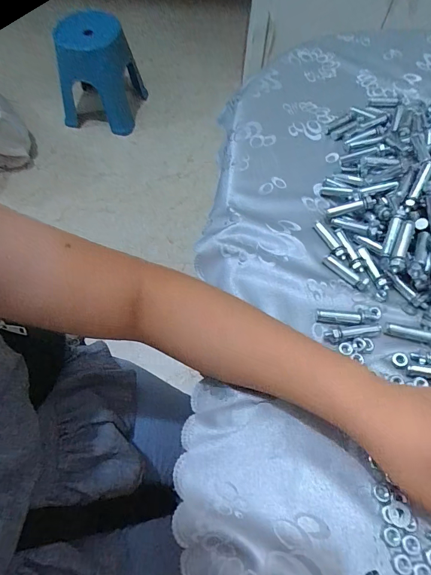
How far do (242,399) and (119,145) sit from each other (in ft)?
4.68

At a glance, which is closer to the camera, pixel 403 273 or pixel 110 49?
pixel 403 273

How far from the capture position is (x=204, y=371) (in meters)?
0.31

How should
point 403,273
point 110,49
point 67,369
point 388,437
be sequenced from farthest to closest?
point 110,49 → point 67,369 → point 403,273 → point 388,437

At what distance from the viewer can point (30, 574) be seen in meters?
0.34

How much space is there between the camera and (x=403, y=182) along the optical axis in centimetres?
36.3

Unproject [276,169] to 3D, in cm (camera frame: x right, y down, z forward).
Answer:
(7.7, -14.9, 44.2)

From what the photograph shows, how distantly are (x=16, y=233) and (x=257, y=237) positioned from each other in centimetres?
23.0

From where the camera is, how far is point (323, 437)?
0.987 ft

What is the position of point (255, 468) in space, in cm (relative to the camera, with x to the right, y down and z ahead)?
(3.3, 14.6, 28.9)

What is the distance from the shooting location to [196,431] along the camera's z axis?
12.16 inches

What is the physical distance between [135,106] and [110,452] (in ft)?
4.85

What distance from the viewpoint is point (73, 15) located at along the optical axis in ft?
4.64

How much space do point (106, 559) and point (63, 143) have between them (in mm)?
1512

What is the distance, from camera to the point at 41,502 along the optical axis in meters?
0.36

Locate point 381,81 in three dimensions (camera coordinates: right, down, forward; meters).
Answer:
(0.253, -0.315, 0.533)

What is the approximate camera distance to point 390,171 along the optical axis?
383 mm

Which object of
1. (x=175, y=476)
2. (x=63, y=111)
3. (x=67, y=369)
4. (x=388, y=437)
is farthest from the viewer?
(x=63, y=111)

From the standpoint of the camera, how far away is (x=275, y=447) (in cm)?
29.6

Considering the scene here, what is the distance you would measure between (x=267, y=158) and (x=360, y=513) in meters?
0.38

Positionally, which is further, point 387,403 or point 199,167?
point 199,167

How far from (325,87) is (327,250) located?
28.3 centimetres

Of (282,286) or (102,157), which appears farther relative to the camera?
(102,157)
